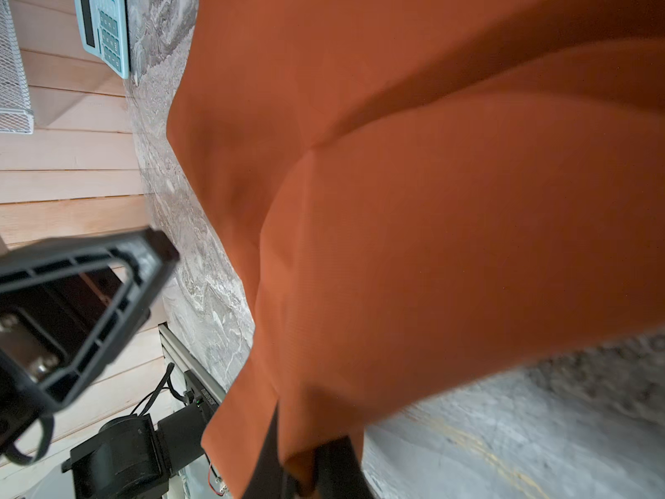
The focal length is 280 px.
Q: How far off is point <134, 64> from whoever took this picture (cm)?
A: 36.5 cm
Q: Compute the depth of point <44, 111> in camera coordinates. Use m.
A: 0.430 m
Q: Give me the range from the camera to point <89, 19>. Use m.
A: 0.387 m
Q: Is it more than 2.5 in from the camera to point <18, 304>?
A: yep
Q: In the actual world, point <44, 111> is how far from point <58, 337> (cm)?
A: 55.4 cm
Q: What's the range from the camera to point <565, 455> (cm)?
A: 9.6 cm
